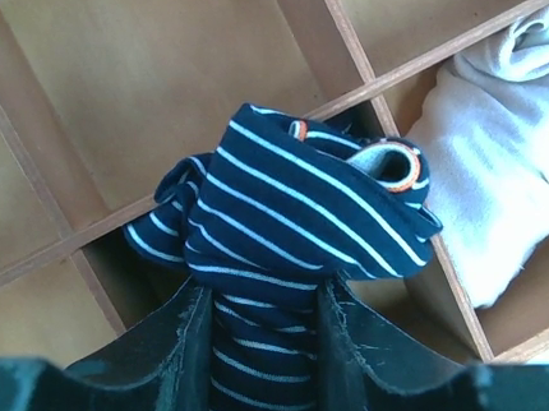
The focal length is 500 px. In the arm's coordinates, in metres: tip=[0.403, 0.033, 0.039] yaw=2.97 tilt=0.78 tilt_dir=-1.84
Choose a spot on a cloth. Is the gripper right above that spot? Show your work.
Cloth: pixel (296, 203)
Going straight down, the gripper lands at: (267, 273)
Error right in the picture ≈ 0.006 m
Error up in the picture ≈ 0.022 m
Picture right, in the arm's axes = (cos(yaw), sin(yaw)) = (cos(2.97), sin(2.97)) = (-0.985, 0.171)
Picture up, in the arm's axes = (-sin(yaw), cos(yaw)) = (-0.171, -0.985)
Move = error right × picture right + error up × picture up = 0.006 × (-0.985, 0.171) + 0.022 × (-0.171, -0.985) = (-0.010, -0.021) m
New position = tip + move = (0.403, 0.033) + (-0.010, -0.021) = (0.393, 0.012) m
Distance to move = √((-0.010)² + (-0.021)²) = 0.023 m
Lined up (within 0.02 m)? 0.023 ≥ 0.02, so no
